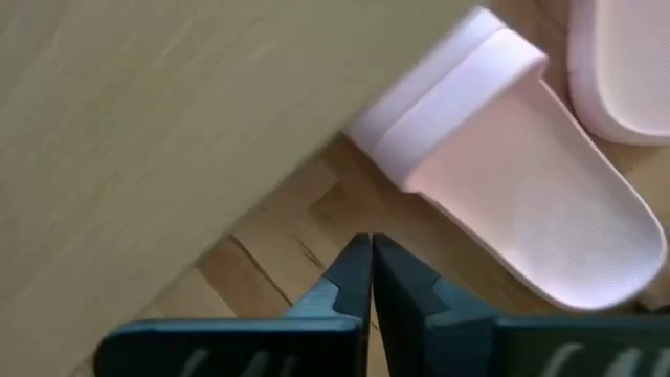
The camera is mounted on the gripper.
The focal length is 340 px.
* **farther one between the spot at (440, 201) and the spot at (270, 295):** the spot at (270, 295)
* **farther one between the spot at (634, 228) and the spot at (297, 274):** the spot at (297, 274)
* **the spot at (647, 238) camera range:** 18.8cm
